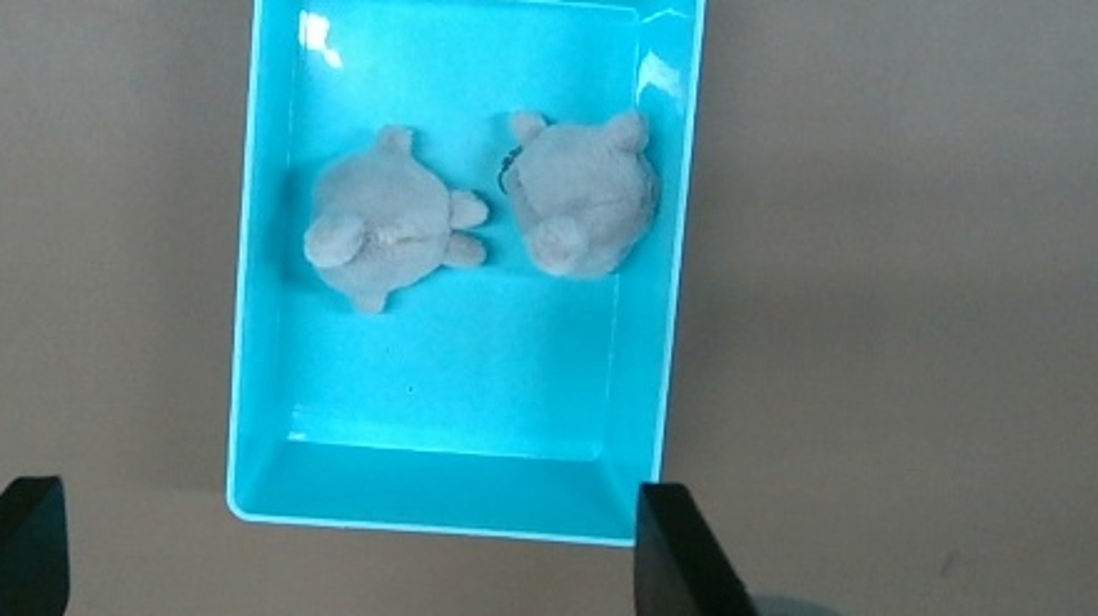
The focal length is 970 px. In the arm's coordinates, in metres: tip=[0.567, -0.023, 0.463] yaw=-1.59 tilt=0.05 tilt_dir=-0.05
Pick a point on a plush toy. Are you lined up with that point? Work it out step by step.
Plush toy: at (380, 235)
Where the gripper would land: (395, 250)
Error right in the image ≈ -0.008 m
Error up in the image ≈ 0.009 m
Image right, in the arm's axes = (cos(yaw), sin(yaw)) = (cos(-1.59), sin(-1.59)) = (-0.019, -1.000)
Image up, in the arm's axes = (-sin(yaw), cos(yaw)) = (1.000, -0.019)
Move = error right × image right + error up × image up = -0.008 × (-0.019, -1.000) + 0.009 × (1.000, -0.019) = (0.009, 0.008) m
New position = tip + move = (0.567, -0.023) + (0.009, 0.008) = (0.576, -0.015) m
Length of the move = √(0.009² + 0.008²) = 0.012 m
Lined up (within 0.02 m)? 0.012 < 0.02, so yes
